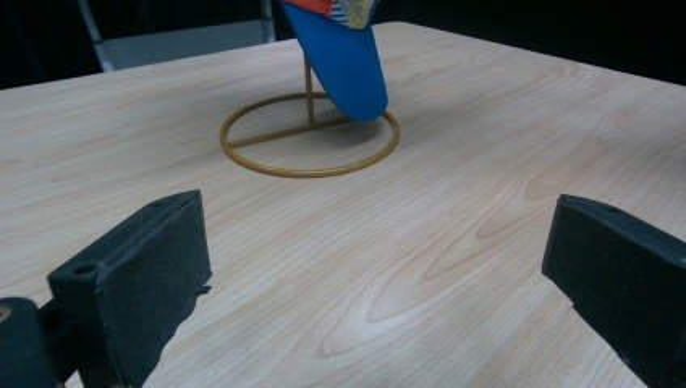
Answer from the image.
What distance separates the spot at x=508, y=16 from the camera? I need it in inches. 52.6 inches.
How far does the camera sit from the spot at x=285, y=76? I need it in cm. 43.8 centimetres.
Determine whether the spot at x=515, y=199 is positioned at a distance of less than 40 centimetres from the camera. Yes.
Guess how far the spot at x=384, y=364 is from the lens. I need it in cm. 14.6 centimetres.
